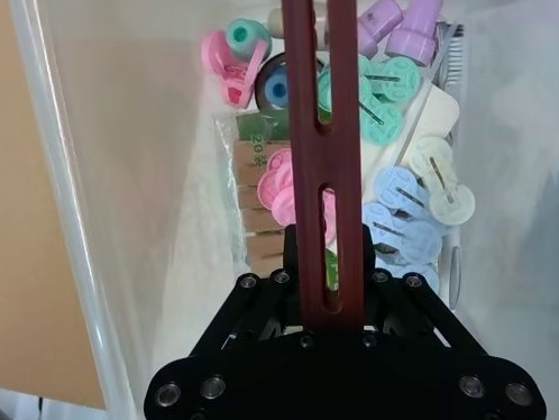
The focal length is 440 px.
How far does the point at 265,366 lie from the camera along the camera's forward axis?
0.116m

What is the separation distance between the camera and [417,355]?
11.7 cm

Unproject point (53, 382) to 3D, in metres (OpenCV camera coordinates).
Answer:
(-0.253, 0.193, 0.507)

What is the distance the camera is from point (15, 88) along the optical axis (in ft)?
1.346

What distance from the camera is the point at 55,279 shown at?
470 millimetres

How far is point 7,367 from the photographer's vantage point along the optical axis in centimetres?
50.3

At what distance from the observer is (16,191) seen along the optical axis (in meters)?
0.442

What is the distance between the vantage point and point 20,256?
46.3 centimetres

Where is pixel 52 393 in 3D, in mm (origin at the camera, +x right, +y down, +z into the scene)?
(-256, 207, 511)

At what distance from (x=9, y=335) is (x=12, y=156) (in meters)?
0.200

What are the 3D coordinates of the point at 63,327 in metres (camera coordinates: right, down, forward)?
(-0.233, 0.126, 0.487)

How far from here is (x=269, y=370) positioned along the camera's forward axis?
0.115m

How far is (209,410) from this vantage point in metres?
0.106
